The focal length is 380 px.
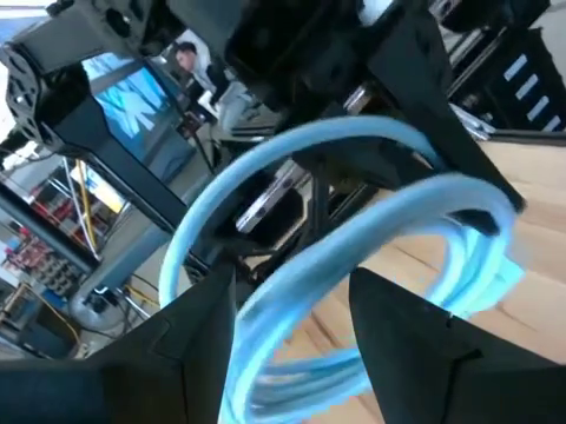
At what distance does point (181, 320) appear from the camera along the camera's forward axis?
2.78 inches

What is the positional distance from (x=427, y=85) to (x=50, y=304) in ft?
13.57

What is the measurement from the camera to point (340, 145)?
157 mm

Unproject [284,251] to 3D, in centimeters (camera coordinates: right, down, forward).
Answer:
(0.2, 6.2, 60.6)

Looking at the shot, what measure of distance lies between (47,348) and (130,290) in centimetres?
322.3

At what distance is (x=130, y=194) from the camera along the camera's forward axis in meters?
0.47

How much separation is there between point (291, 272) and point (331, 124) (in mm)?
62

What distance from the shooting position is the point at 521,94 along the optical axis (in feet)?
1.99

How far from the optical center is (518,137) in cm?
45.8

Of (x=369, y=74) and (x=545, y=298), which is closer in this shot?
(x=369, y=74)

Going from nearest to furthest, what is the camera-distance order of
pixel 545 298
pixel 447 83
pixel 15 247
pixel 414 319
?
pixel 414 319
pixel 447 83
pixel 545 298
pixel 15 247

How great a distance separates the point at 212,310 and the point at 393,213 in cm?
5.9

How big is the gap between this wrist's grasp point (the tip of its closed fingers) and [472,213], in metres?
0.07

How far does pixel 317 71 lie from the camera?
16.1 centimetres

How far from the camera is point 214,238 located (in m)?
0.18

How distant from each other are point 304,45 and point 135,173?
14.71 inches

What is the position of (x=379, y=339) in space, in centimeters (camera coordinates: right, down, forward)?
(2.1, 2.9, 8.6)

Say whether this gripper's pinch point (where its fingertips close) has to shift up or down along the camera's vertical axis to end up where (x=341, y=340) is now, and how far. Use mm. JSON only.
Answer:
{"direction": "down", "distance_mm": 125}

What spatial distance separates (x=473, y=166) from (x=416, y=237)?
12.99 inches

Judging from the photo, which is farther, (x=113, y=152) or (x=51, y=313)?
(x=51, y=313)

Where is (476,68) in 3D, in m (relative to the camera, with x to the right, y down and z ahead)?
(0.284, -0.211, 0.579)

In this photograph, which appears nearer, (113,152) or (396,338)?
(396,338)

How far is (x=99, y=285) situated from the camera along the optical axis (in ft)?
2.88

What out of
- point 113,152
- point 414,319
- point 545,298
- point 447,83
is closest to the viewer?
point 414,319

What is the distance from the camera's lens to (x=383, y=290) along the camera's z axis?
0.09m

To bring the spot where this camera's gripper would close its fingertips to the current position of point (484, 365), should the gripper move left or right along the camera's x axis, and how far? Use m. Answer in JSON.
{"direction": "right", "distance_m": 0.027}

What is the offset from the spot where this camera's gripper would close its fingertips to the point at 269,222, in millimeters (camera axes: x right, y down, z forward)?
(-10, -15, 93)
